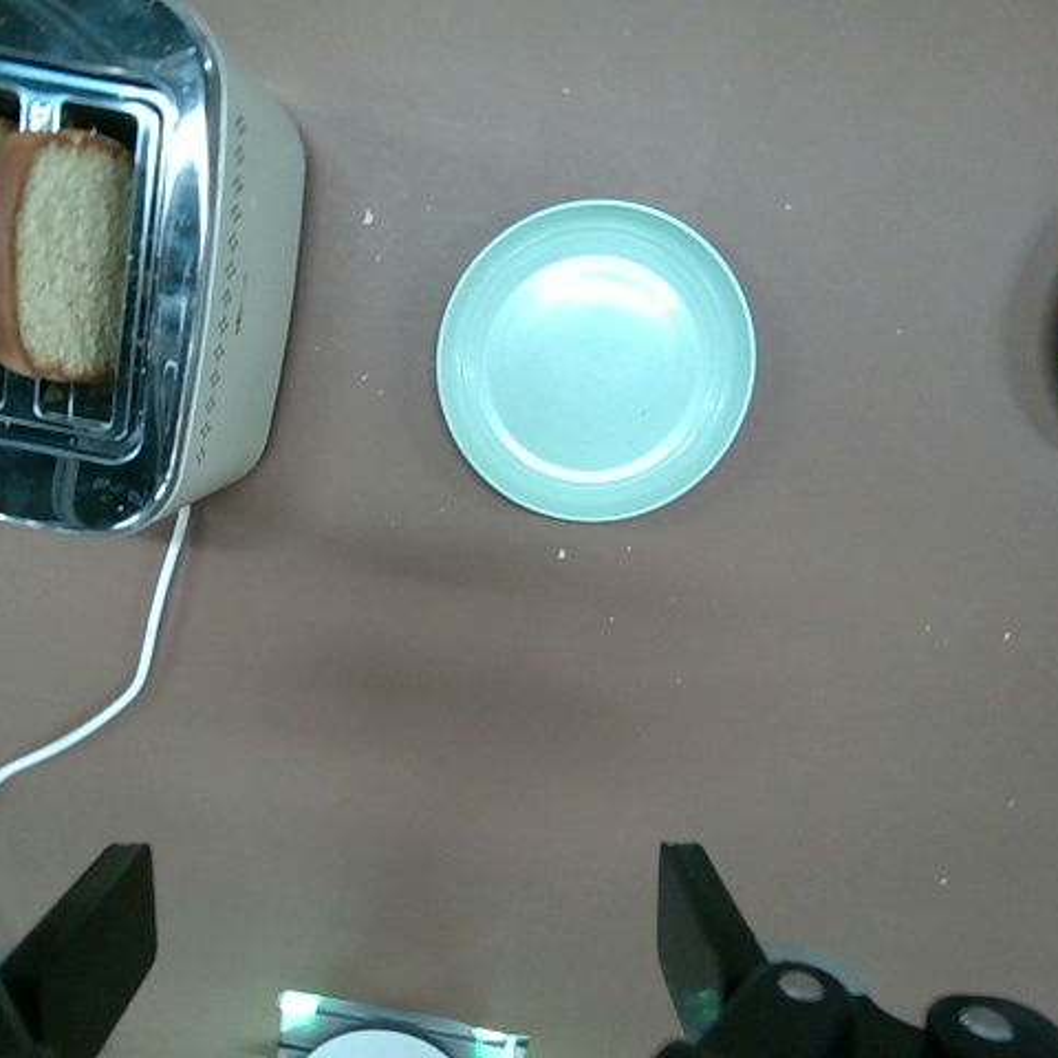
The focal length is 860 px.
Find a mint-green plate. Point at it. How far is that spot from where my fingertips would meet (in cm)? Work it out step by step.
Where the fingertips would meet: pixel (410, 861), depth ≈ 16.4 cm
Mint-green plate: pixel (596, 347), depth ≈ 54.9 cm
Ahead = object depth − fingertip depth = 54.9 − 16.4 = 38.5 cm
Right of the fingertips ≈ 9.6 cm
Down from the fingertips ≈ -18.5 cm
Distance = √(ahead² + right² + down²) = √(38.5² + 9.6² + (-18.5)²) = 43.8 cm
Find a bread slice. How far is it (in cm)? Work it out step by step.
Location: (56, 192)
Edges: (43, 378), (61, 134)
Size in the image = √((61 − 43)² + (378 − 134)²) = 245 px
Actual size ≈ 10.0 cm
Depth = focal length × actual size / size in the image = 860 × 10.0 / 245 = 35.1 cm
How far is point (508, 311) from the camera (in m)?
0.545
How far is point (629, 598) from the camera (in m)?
0.592
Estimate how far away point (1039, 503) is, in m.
0.566
